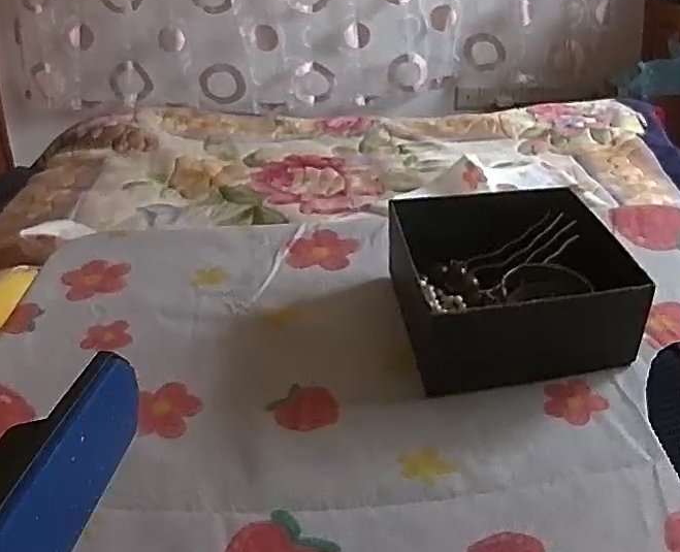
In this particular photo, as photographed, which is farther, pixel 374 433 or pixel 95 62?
pixel 95 62

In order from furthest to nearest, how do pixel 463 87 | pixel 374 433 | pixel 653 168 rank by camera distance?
pixel 463 87 → pixel 653 168 → pixel 374 433

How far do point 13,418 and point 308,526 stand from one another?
0.584 ft

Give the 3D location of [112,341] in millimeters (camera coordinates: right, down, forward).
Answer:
(-143, 44, 385)

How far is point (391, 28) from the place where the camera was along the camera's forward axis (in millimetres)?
2061

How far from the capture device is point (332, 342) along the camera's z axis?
380 millimetres

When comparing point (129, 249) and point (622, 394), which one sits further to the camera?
point (129, 249)

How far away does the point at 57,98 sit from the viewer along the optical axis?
2084 mm

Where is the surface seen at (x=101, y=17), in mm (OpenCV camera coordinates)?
(-844, -860, 1954)

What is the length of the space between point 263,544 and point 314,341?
145mm

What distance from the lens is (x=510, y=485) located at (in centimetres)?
28.1

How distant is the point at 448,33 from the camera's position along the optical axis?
2082 mm

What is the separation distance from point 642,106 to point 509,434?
1.448 metres

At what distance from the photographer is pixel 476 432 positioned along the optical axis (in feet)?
1.023

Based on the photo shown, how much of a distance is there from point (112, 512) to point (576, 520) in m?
0.210

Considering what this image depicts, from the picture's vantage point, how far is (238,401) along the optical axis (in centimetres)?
33.9

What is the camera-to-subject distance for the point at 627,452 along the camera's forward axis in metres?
0.288

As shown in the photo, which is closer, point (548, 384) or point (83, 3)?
point (548, 384)

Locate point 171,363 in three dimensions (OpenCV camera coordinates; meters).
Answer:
(-0.099, 0.054, 0.366)

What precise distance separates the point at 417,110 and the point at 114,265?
191.9cm

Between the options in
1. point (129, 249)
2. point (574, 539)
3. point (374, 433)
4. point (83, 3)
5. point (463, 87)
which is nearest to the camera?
point (574, 539)

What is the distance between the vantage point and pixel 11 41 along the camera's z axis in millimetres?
1958

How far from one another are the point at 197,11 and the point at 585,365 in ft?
6.531
